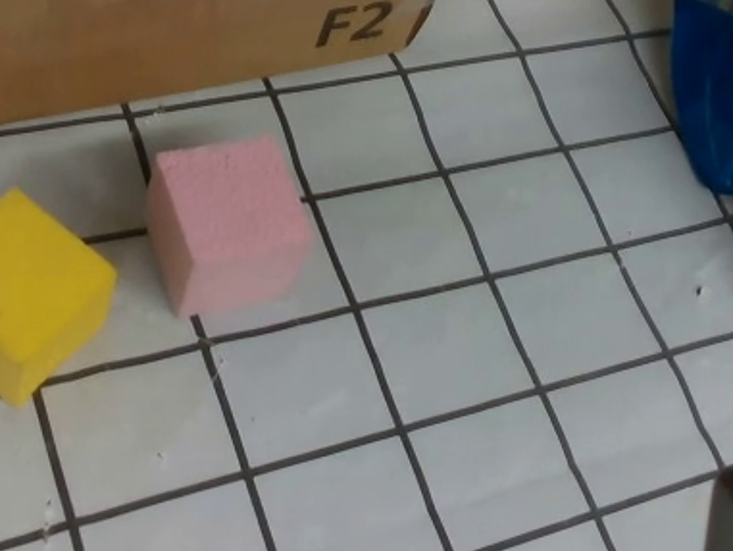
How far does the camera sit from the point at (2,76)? About 32.1 cm.
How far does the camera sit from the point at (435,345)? About 35.6 cm.
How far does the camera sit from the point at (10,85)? About 32.7 cm.
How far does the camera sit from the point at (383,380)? About 34.6 cm.
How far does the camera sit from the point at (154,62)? About 34.5 cm.
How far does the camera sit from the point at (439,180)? About 38.5 cm.
